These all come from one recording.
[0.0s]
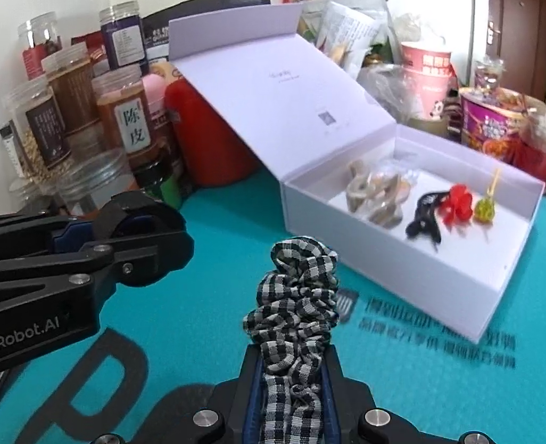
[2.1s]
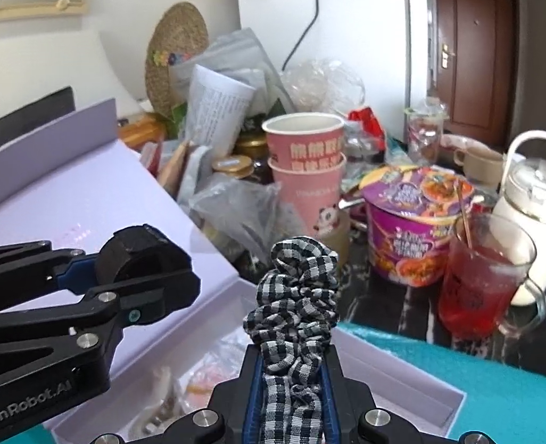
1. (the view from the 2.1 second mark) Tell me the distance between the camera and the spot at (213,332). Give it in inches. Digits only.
11.5
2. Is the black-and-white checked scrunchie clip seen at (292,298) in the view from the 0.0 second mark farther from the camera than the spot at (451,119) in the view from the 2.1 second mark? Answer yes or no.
No.
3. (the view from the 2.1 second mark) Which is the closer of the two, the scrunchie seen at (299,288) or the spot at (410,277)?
scrunchie seen at (299,288)
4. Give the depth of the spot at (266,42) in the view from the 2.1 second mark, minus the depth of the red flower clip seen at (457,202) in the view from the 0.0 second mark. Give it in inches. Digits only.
19.9
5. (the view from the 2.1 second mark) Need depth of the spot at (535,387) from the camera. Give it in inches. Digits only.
7.7
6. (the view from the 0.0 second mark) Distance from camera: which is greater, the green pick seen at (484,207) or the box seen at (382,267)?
green pick
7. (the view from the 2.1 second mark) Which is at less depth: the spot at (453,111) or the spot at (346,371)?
spot at (346,371)
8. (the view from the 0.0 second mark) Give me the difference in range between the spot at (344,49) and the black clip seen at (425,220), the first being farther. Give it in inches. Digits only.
6.9
